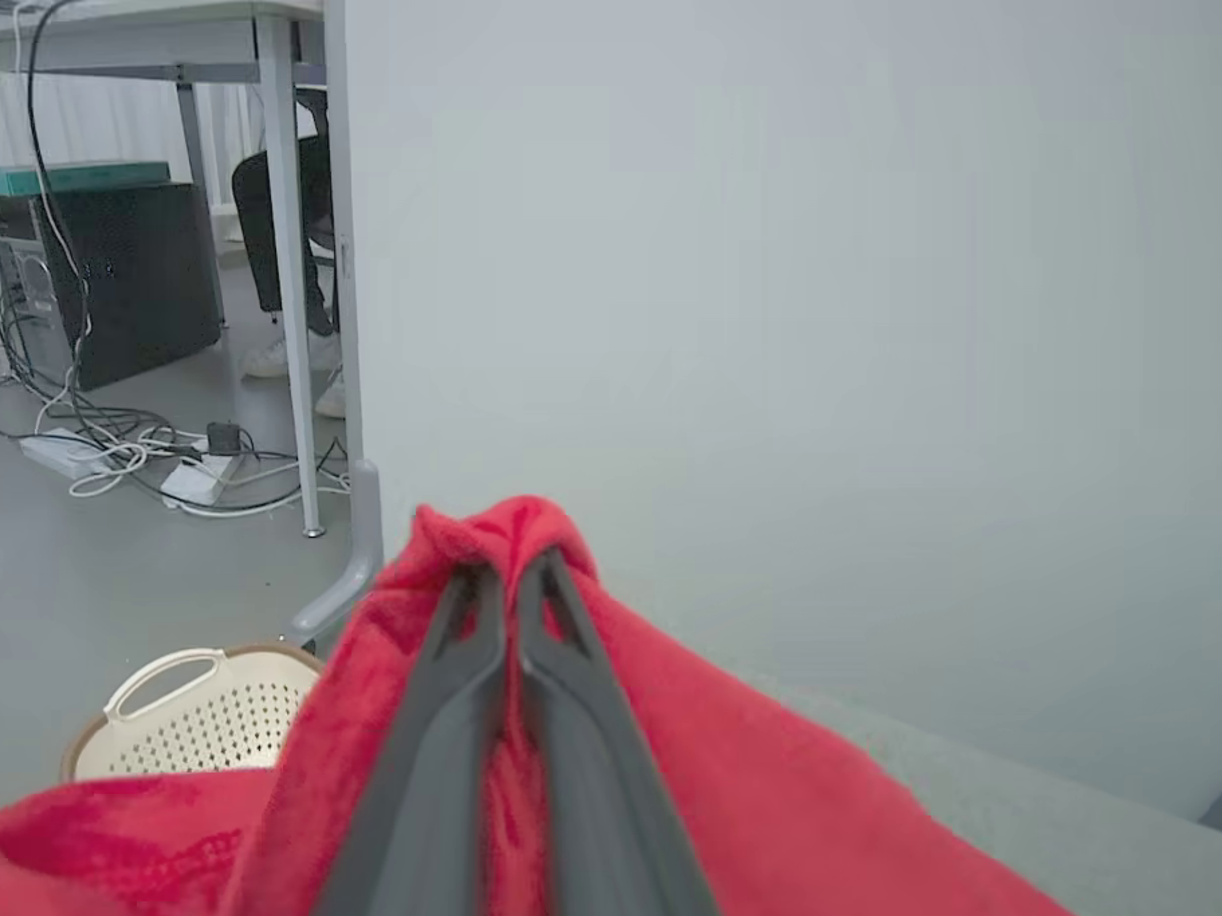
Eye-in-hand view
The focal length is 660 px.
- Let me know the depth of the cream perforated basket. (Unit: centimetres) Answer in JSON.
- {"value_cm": 68.2}
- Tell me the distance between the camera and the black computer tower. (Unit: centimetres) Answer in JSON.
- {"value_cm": 165.1}
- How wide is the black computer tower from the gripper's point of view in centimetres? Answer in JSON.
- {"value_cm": 54.6}
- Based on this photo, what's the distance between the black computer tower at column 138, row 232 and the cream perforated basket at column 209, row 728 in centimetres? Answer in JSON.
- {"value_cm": 150.2}
